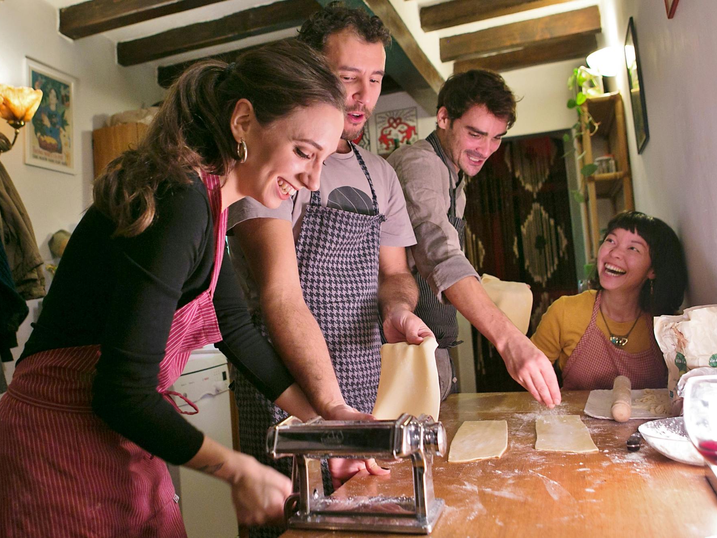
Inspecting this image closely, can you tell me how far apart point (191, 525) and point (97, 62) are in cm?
305

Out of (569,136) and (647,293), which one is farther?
(569,136)

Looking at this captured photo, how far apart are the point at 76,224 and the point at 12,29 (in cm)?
120

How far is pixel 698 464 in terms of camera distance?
1065 millimetres

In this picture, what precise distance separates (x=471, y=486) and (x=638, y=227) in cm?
157

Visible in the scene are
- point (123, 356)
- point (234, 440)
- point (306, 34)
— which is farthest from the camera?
point (234, 440)

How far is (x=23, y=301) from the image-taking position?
2.68 m

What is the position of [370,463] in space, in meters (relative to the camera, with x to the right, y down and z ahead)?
(0.02, 0.36, 1.12)

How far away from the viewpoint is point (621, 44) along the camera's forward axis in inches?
124

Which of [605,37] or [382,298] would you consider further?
[605,37]

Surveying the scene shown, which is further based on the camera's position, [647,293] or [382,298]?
[647,293]

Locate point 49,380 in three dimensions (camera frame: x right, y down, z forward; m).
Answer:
(-0.48, 0.17, 0.91)

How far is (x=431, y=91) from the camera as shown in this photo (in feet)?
14.0

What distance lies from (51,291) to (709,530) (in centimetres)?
100

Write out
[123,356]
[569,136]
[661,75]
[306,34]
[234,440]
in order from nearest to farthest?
[123,356] < [306,34] < [661,75] < [234,440] < [569,136]

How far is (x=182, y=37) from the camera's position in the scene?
13.6 feet

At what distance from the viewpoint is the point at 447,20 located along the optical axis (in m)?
4.07

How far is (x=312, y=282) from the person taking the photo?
1497 mm

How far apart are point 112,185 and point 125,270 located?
0.16 metres

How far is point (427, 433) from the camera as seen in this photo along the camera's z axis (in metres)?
0.86

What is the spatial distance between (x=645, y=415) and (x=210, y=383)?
239cm

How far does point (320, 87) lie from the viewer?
3.34 ft

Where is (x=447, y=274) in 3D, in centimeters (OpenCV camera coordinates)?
(24, 1, 160)
